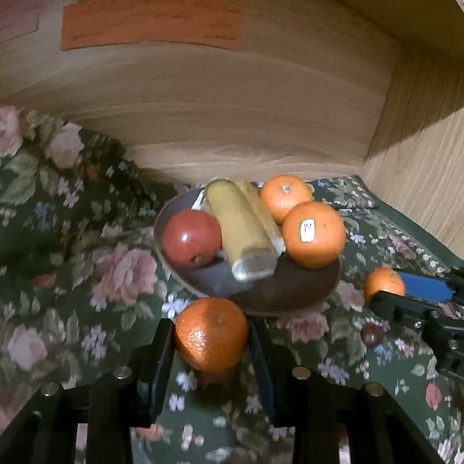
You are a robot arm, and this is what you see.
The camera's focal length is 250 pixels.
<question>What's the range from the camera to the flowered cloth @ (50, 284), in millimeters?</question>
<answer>184 millimeters.</answer>
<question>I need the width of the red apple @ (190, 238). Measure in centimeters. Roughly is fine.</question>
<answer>5 centimeters.</answer>
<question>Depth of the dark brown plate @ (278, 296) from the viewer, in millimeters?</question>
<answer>206 millimeters.</answer>
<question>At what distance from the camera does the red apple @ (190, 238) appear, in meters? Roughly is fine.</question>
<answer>0.19 meters.</answer>
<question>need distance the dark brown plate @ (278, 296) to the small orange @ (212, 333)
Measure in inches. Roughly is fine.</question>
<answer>5 inches.</answer>
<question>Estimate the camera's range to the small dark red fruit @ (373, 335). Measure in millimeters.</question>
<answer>176 millimeters.</answer>
